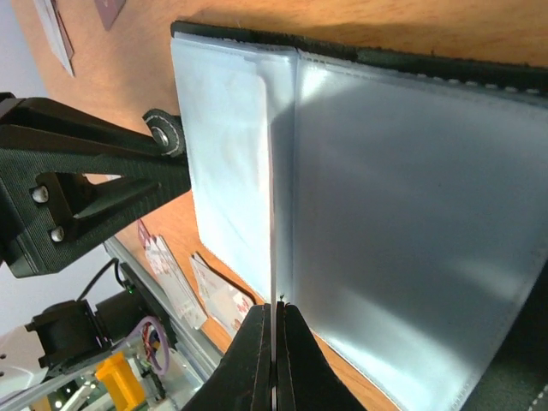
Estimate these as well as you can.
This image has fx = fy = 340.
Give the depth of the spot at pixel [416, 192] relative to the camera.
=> around 67 mm
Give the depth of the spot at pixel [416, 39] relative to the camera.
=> around 67 mm
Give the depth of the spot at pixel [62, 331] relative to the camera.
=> around 419 mm
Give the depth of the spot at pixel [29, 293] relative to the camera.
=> around 684 mm
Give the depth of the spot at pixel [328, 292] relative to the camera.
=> around 103 mm
